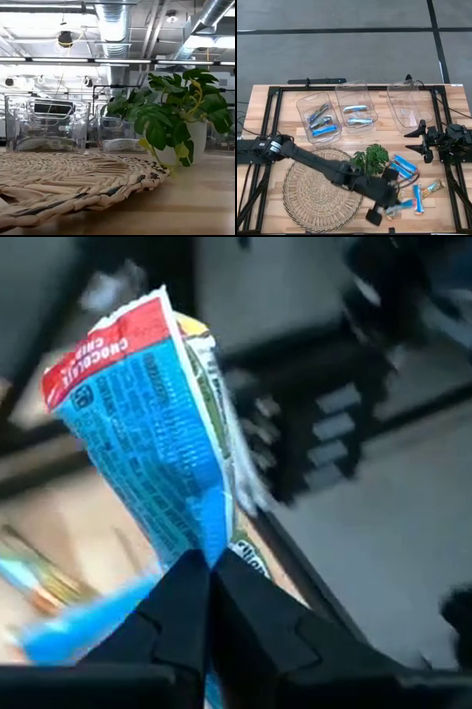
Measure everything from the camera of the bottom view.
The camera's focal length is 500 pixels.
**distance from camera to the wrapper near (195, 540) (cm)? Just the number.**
11

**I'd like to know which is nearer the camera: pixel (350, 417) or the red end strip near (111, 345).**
red end strip near (111, 345)

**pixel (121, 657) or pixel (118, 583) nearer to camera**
pixel (121, 657)

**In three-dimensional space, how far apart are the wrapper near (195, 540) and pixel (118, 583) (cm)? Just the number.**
29

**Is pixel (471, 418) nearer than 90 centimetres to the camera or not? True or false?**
False.

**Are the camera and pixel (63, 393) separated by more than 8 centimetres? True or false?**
True.

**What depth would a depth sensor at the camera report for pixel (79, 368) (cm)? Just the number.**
10

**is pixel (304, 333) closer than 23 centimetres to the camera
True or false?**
False.

